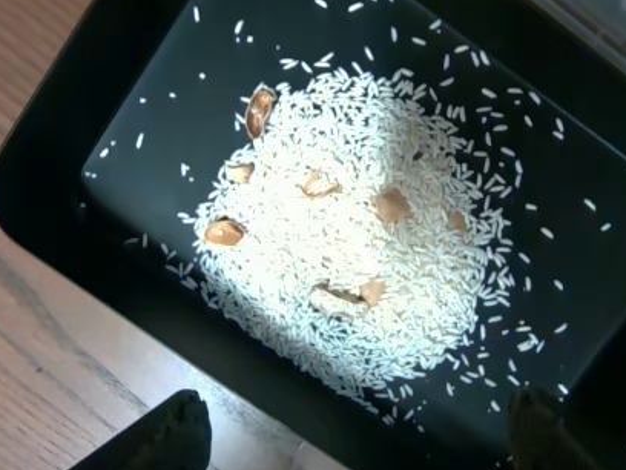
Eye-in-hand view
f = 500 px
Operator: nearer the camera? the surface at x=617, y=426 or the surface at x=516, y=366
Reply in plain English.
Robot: It's the surface at x=617, y=426.
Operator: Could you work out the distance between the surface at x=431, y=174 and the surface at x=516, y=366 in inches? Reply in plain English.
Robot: About 4.0 inches.
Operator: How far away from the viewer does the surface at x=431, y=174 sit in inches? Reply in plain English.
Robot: Maybe 8.8 inches.
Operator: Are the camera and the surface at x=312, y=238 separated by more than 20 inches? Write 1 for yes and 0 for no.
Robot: 0
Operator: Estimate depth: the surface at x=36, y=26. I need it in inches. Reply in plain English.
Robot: Maybe 9.4 inches.
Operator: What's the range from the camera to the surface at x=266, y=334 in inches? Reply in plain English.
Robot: Around 9.4 inches.
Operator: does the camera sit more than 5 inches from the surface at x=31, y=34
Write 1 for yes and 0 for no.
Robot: 1
